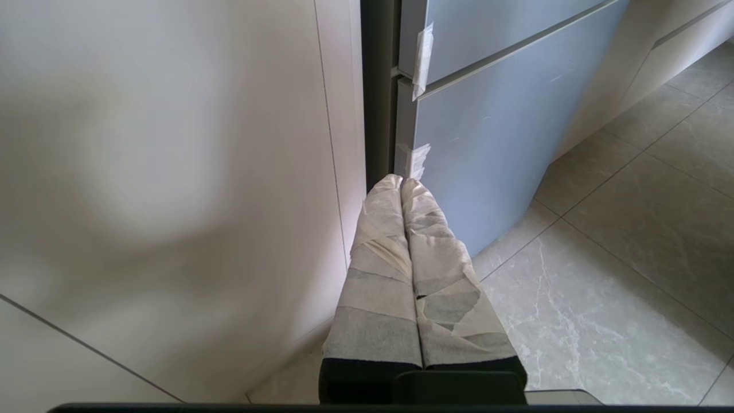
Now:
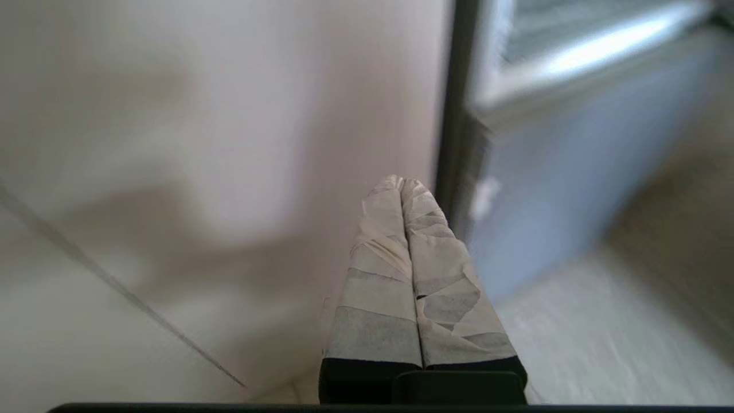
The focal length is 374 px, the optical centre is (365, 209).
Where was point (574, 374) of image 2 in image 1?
[523, 336]
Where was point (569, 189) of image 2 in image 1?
[497, 155]
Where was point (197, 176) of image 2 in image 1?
[96, 159]
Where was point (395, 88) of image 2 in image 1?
[314, 51]
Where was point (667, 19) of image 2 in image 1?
out of view
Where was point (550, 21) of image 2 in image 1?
out of view
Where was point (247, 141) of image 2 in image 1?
[152, 114]
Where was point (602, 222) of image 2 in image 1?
[530, 189]
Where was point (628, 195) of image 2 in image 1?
[549, 161]
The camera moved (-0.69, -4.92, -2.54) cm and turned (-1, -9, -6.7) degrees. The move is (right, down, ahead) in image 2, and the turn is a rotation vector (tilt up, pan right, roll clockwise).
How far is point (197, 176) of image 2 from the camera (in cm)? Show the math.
In image 1: (96, 159)
Lens distortion: small
Corrected for the turn = (96, 159) rotated by (1, 9, 6.7) degrees = (183, 132)
Disparity in y = 132 − 176 = -44 px
Pixels from centre = 132 − 209 = -77 px
Depth = (focal length × move down − pixels from centre × move ahead) ÷ disparity = (374 × (-4.92) − (-77) × (-2.54)) ÷ (-44) = (-1840.08 − 195.58) ÷ (-44) = -2035.66 ÷ (-44) = 46.3 cm
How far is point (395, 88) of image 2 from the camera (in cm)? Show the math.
In image 1: (314, 51)
Lens distortion: small
Corrected for the turn = (314, 51) rotated by (1, 9, 6.7) degrees = (392, 43)
Disparity in y = 43 − 88 = -45 px
Pixels from centre = 43 − 209 = -166 px
Depth = (focal length × move down − pixels from centre × move ahead) ÷ disparity = (374 × (-4.92) − (-166) × (-2.54)) ÷ (-45) = (-1840.08 − 421.64) ÷ (-45) = -2261.72 ÷ (-45) = 50.3 cm
